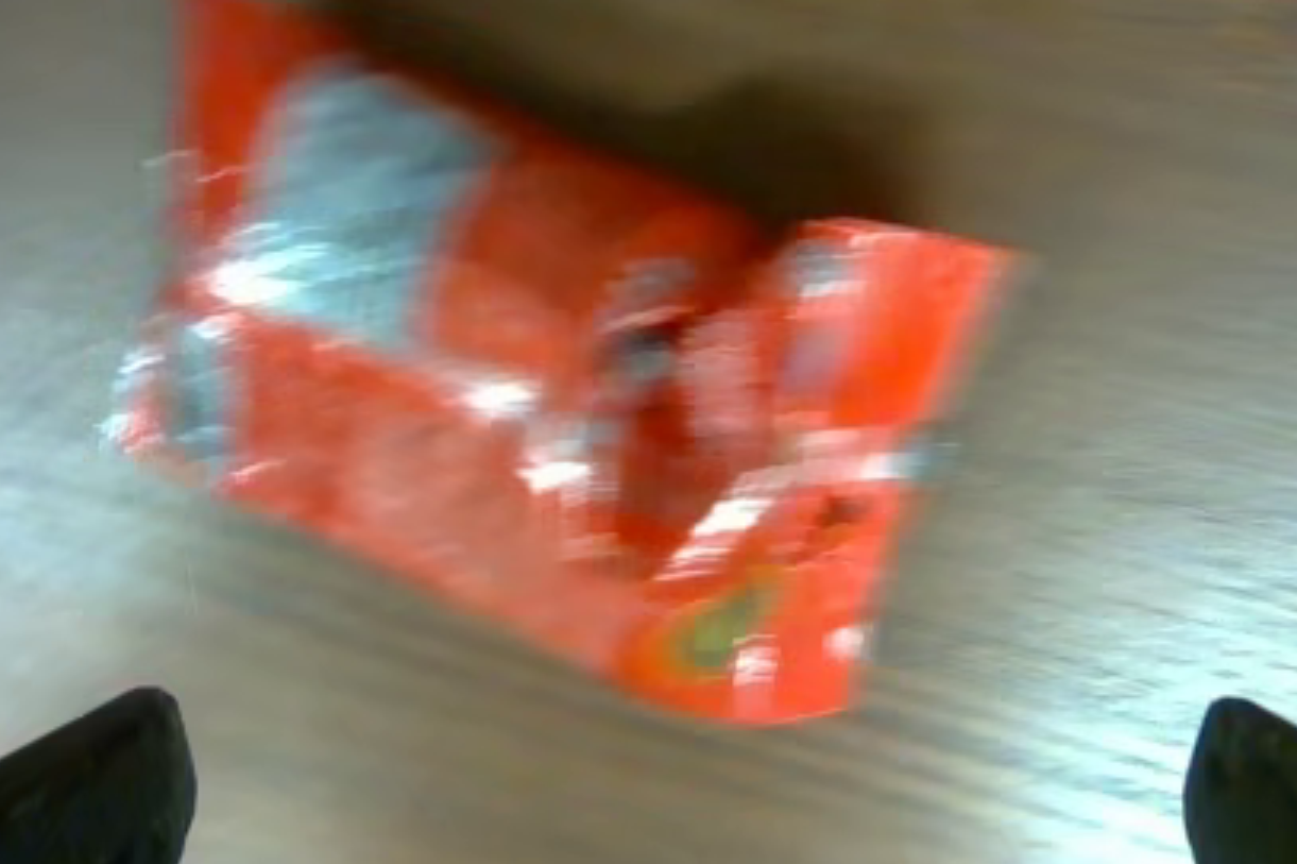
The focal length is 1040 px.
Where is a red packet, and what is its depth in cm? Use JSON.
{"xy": [492, 361], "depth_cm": 16.1}
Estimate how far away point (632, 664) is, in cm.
18.1
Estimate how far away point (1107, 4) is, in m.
0.168
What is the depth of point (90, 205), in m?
0.215
